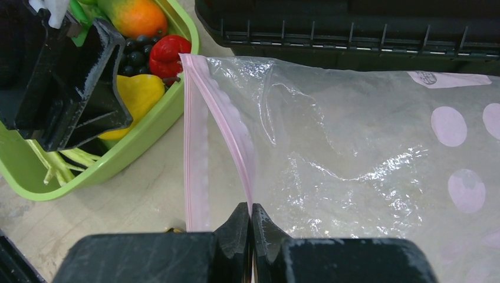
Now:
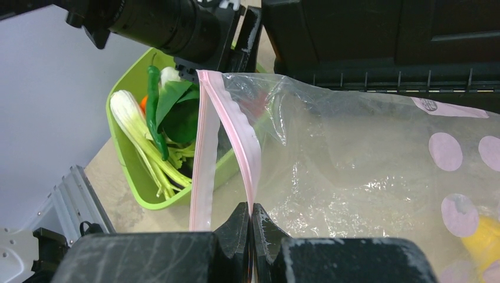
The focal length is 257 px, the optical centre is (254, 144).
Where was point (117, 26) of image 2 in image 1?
moved
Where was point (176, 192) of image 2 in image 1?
[75, 173]
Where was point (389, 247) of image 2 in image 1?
on the gripper
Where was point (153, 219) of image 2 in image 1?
[52, 204]
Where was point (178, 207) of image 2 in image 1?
[84, 187]
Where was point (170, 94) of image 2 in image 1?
hidden
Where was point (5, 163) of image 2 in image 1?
out of view
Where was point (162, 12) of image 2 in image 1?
moved
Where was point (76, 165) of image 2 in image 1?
out of view
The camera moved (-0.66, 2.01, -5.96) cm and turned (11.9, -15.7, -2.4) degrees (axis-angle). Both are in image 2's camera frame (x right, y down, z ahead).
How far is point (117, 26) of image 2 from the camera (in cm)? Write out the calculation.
In image 1: it moved, so can't triangulate
Depth ≈ 19.4 cm
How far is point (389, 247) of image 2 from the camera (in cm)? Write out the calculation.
In image 1: it moves with the camera, so can't triangulate
Depth ≈ 3.3 cm
